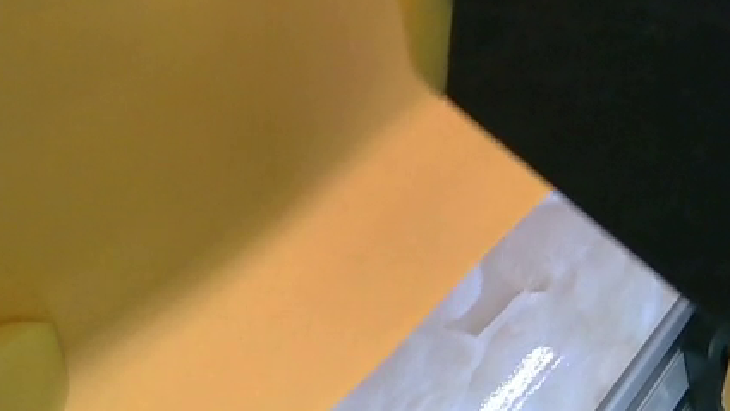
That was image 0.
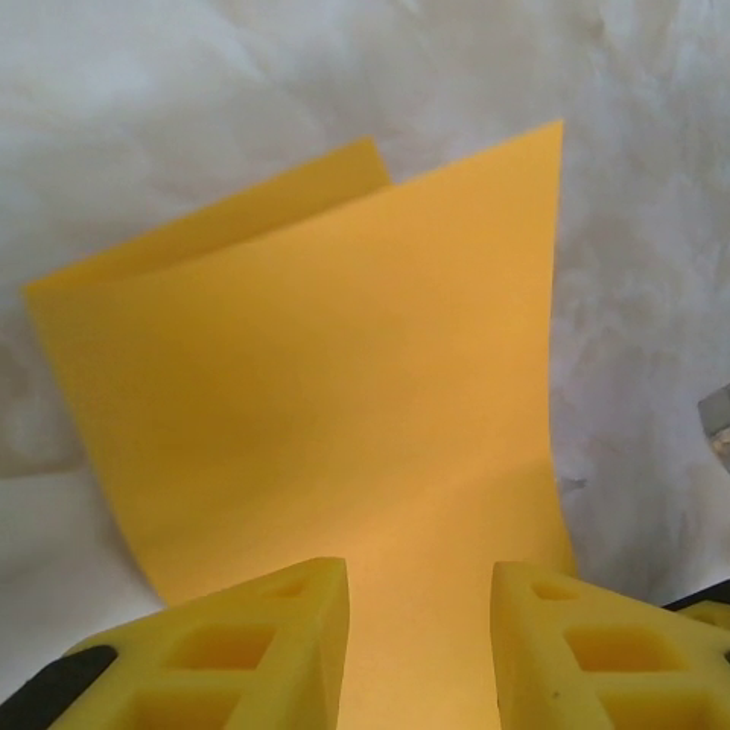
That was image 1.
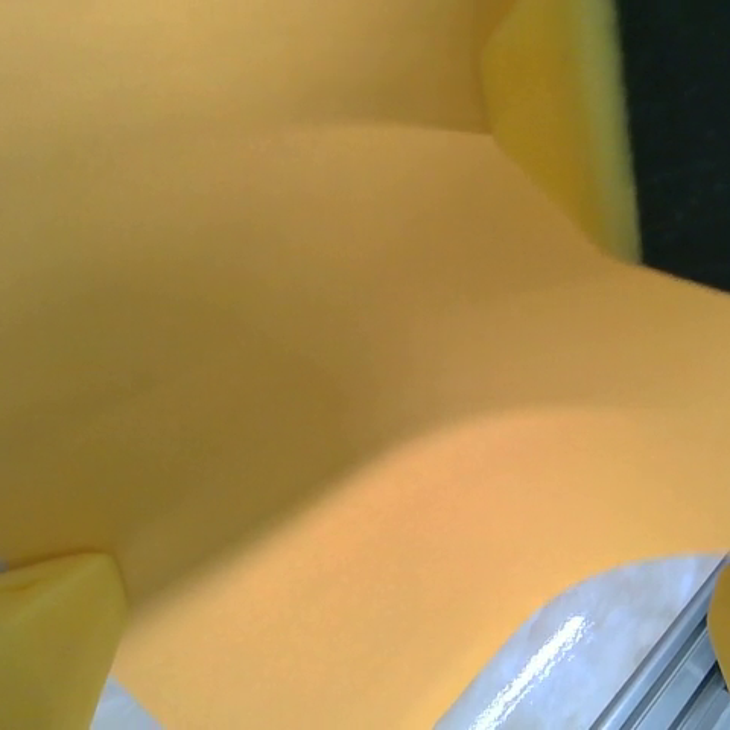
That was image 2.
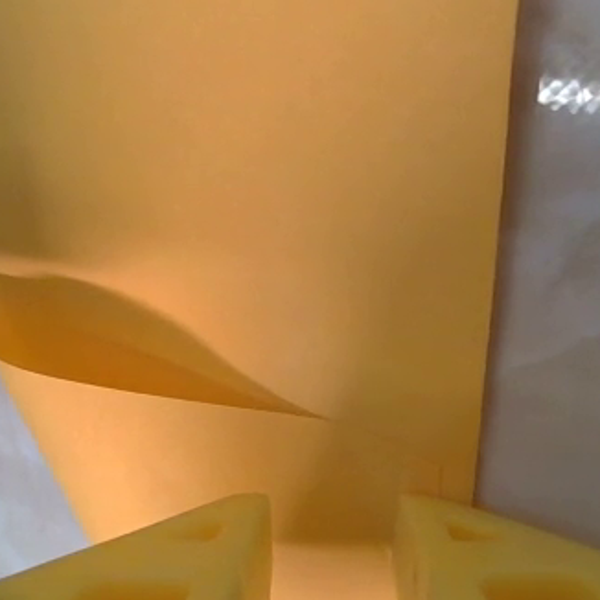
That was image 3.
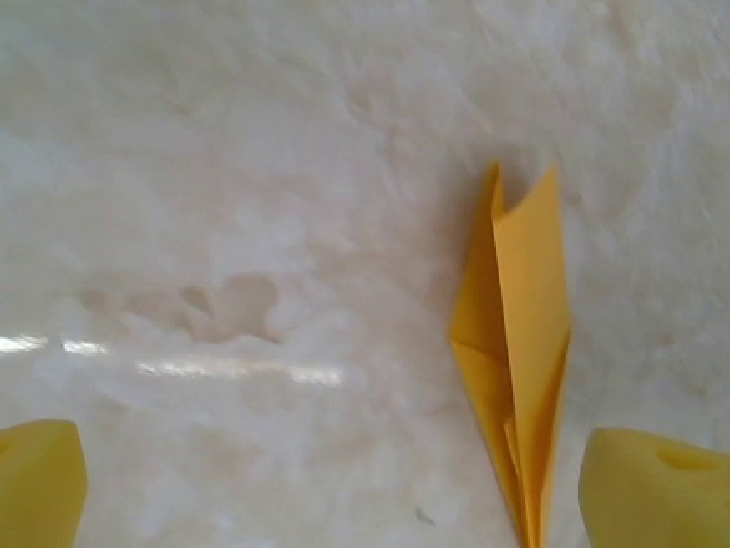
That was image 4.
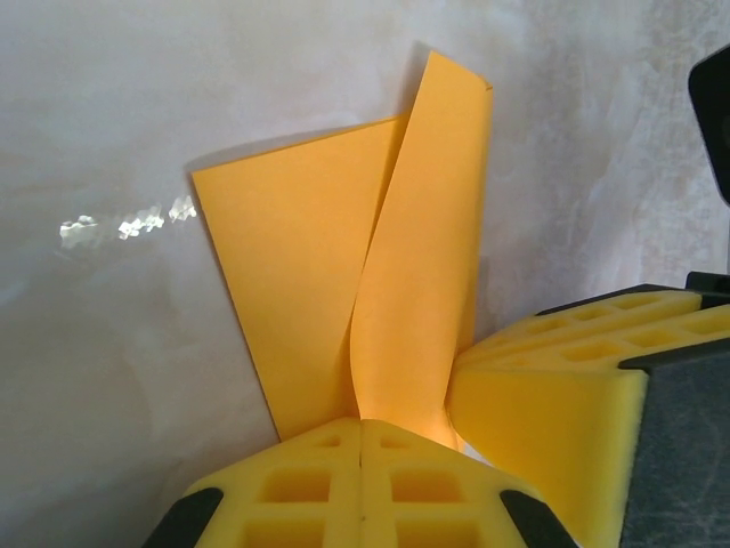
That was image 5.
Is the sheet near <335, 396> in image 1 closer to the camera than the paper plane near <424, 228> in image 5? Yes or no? No.
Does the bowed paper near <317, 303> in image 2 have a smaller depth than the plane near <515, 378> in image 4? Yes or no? Yes.
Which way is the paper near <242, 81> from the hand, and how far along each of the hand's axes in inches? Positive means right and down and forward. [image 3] [-0.5, -2.1, 0.9]
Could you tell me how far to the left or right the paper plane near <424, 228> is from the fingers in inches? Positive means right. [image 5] 0.5
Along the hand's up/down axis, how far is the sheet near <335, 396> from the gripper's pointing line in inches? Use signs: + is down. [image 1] -0.2
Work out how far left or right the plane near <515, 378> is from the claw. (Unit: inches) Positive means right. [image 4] 3.1
